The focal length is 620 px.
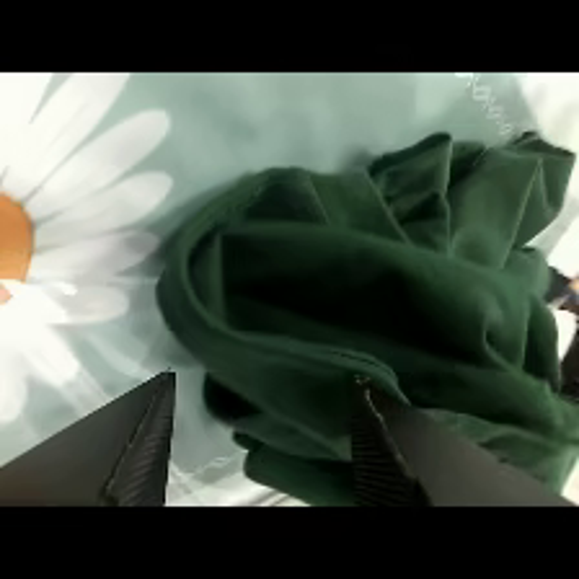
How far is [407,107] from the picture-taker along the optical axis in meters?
0.265

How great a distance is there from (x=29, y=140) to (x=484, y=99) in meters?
0.256

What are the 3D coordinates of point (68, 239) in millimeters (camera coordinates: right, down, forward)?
(-53, -16, 165)

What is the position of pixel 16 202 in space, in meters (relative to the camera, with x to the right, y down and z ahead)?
(-0.060, -0.023, 0.146)

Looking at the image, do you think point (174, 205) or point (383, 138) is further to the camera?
point (383, 138)

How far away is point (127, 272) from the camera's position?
0.625ft

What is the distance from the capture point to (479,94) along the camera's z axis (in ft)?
1.028

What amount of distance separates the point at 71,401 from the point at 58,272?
57 mm

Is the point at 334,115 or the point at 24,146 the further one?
the point at 334,115

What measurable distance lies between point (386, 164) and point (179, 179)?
120mm

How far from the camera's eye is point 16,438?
0.196m

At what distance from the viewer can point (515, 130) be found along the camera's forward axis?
0.388 m

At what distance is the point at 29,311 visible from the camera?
0.169 m

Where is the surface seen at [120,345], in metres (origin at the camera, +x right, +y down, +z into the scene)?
(-0.050, 0.015, 0.209)

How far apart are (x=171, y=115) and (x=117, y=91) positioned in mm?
20

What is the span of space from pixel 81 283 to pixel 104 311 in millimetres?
18

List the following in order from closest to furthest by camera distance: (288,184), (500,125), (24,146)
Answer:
(24,146)
(288,184)
(500,125)

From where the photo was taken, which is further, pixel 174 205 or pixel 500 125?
pixel 500 125

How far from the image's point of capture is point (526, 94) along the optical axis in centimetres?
36.5

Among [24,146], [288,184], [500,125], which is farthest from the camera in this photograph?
[500,125]

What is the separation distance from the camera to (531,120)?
400 mm

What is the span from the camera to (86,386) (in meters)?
0.208
